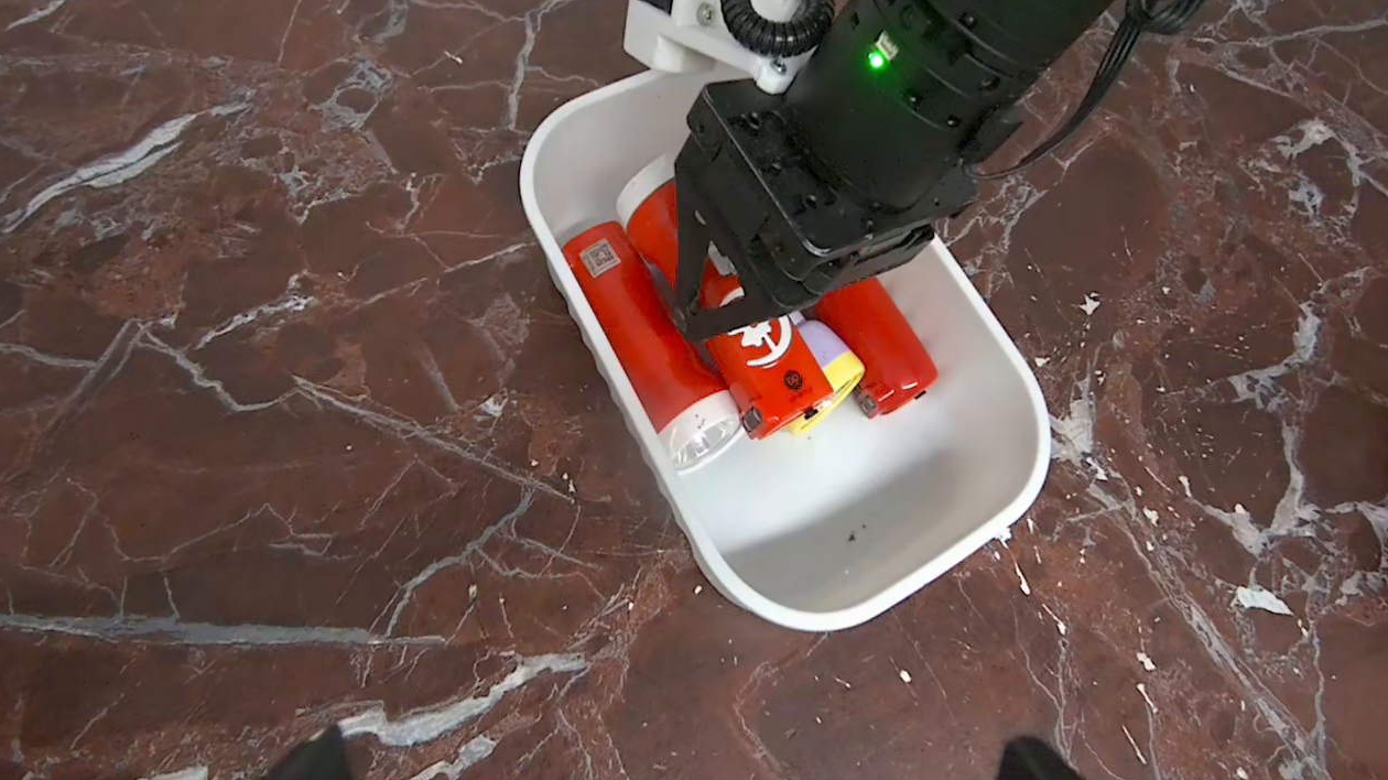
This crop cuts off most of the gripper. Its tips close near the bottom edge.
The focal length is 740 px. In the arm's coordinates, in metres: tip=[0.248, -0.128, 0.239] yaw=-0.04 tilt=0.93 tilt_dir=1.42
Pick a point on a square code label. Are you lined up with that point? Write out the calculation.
Square code label: at (600, 260)
Where the gripper would land if lowered vertically: (590, 749)
Error right in the image ≈ -0.005 m
Error up in the image ≈ 0.194 m
Image right, in the arm's axes = (cos(yaw), sin(yaw)) = (cos(-0.04), sin(-0.04)) = (0.999, -0.040)
Image up, in the arm's axes = (-sin(yaw), cos(yaw)) = (0.040, 0.999)
Move = error right × image right + error up × image up = -0.005 × (0.999, -0.040) + 0.194 × (0.040, 0.999) = (0.003, 0.194) m
Goal = tip + move = (0.248, -0.128) + (0.003, 0.194) = (0.251, 0.066) m
Length of the move = √(0.003² + 0.194²) = 0.194 m
Lined up (within 0.02 m)? 0.194 ≥ 0.02, so no
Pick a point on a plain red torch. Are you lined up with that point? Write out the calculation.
Plain red torch: at (876, 347)
Where the gripper would land if lowered vertically: (590, 749)
Error right in the image ≈ 0.127 m
Error up in the image ≈ 0.159 m
Image right, in the arm's axes = (cos(yaw), sin(yaw)) = (cos(-0.04), sin(-0.04)) = (0.999, -0.040)
Image up, in the arm's axes = (-sin(yaw), cos(yaw)) = (0.040, 0.999)
Move = error right × image right + error up × image up = 0.127 × (0.999, -0.040) + 0.159 × (0.040, 0.999) = (0.133, 0.154) m
Goal = tip + move = (0.248, -0.128) + (0.133, 0.154) = (0.381, 0.026) m
Length of the move = √(0.133² + 0.154²) = 0.203 m
Lined up (within 0.02 m)? 0.203 ≥ 0.02, so no
